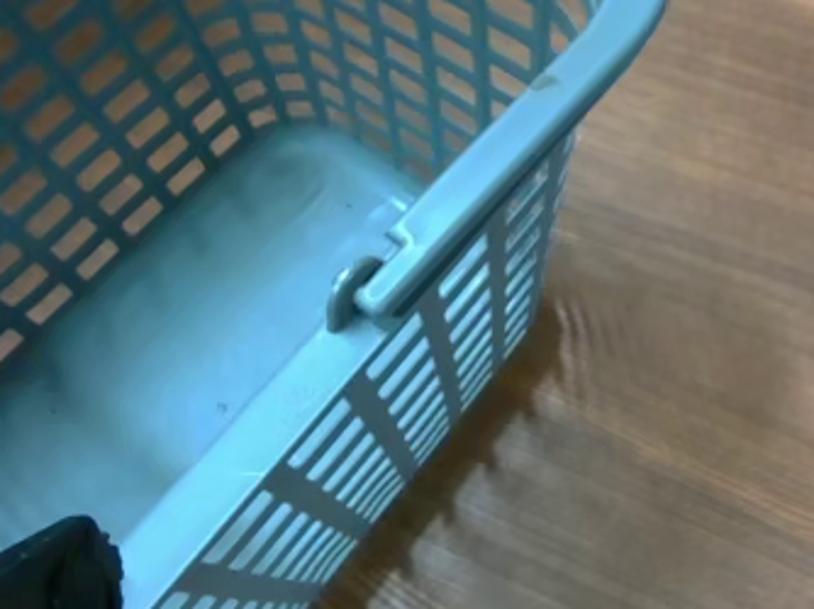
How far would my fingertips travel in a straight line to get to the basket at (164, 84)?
~42.4 cm

